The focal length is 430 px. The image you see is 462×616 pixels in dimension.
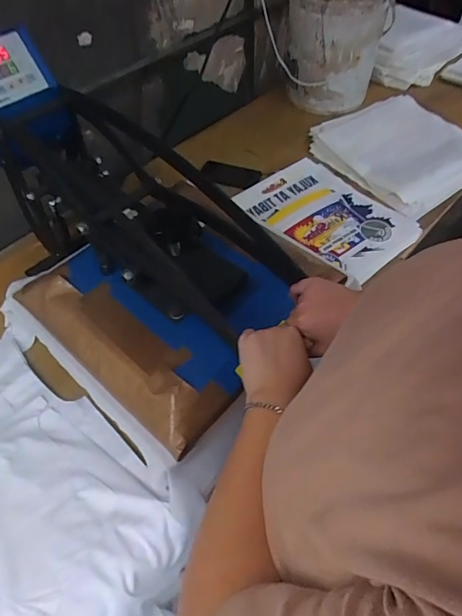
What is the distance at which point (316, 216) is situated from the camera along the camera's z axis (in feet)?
3.438

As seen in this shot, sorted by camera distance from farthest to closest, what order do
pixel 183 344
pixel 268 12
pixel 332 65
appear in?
1. pixel 268 12
2. pixel 332 65
3. pixel 183 344

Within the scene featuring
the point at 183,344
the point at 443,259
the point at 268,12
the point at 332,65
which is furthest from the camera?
the point at 268,12

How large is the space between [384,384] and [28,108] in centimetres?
70.8

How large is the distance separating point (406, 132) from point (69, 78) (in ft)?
3.059

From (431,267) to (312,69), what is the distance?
1083 millimetres

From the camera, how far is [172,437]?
55.4 cm

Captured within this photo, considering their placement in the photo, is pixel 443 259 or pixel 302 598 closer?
pixel 302 598

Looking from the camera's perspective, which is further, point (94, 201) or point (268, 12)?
point (268, 12)

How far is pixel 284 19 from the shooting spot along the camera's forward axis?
1.447m

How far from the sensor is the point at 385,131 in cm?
122.2

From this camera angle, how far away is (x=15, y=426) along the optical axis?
74.0 cm

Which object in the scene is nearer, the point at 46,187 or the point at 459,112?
the point at 46,187

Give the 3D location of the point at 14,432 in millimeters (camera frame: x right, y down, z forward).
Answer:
(-359, 207, 733)

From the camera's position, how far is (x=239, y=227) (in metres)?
0.586

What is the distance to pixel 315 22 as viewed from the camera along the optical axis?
115.4 centimetres

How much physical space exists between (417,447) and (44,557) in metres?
0.596

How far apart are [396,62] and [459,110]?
0.284 metres

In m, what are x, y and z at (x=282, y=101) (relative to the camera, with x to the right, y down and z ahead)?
(0.181, -0.721, 1.450)

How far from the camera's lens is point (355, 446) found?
9.86 inches

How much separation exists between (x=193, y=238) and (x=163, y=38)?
734 millimetres

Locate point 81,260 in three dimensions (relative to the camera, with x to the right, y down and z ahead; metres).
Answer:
(-0.258, -0.083, 0.742)

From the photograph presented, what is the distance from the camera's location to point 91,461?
71.4 cm
